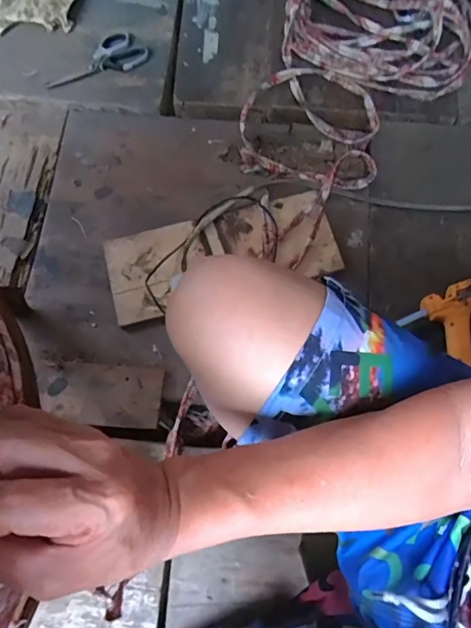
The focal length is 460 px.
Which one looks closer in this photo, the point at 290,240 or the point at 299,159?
the point at 290,240

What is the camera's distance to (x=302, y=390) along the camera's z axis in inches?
13.79

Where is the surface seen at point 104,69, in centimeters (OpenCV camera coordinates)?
(-27.2, -50.9, 98.1)

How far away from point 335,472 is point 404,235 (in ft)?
2.11

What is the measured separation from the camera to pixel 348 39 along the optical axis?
935 mm

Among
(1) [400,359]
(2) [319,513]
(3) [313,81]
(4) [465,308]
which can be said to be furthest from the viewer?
(3) [313,81]

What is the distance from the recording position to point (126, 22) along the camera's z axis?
103.4 cm

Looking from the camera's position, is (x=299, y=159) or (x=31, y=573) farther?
(x=299, y=159)

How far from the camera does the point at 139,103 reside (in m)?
0.96

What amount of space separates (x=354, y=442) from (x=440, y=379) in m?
0.12

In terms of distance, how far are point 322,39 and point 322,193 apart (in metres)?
0.34

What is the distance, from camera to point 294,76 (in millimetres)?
923

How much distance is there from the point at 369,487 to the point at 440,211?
27.32 inches

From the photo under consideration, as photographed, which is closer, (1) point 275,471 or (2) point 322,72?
(1) point 275,471

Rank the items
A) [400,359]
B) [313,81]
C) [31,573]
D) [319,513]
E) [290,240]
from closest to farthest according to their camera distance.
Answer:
[31,573] → [319,513] → [400,359] → [290,240] → [313,81]

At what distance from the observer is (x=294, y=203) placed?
0.86 meters

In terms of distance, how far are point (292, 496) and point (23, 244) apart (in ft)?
2.52

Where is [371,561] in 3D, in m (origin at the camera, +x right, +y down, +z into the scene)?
(0.116, 0.210, 0.382)

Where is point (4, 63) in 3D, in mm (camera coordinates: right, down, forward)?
(-484, -526, 998)

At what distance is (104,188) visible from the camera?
35.91 inches

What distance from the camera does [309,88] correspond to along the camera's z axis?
0.92 m

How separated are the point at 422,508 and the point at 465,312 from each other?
21.31 inches

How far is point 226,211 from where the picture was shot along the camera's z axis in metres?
0.86
